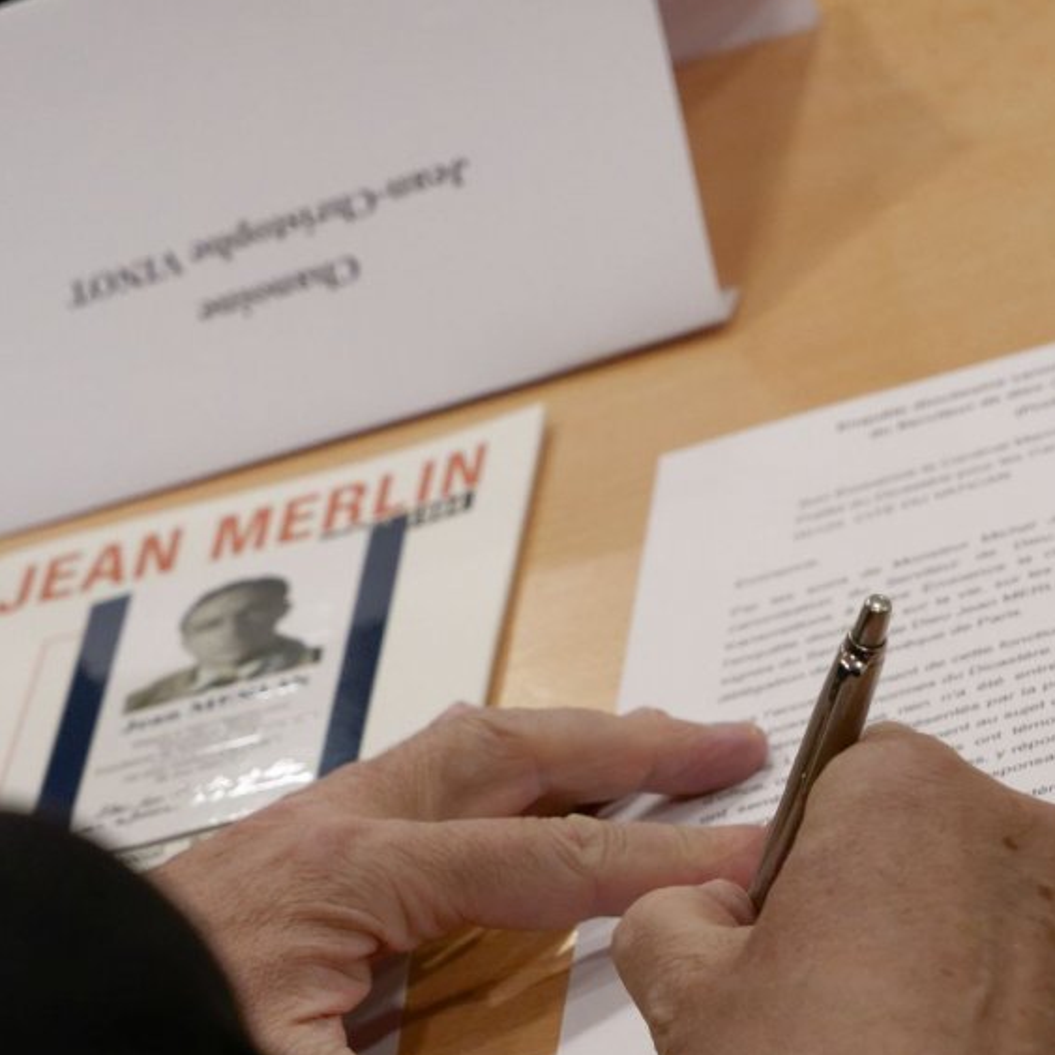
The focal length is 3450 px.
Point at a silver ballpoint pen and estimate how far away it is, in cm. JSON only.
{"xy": [827, 731], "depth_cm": 69.7}
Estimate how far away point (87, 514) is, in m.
0.982
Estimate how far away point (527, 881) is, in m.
0.760
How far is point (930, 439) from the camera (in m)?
0.846
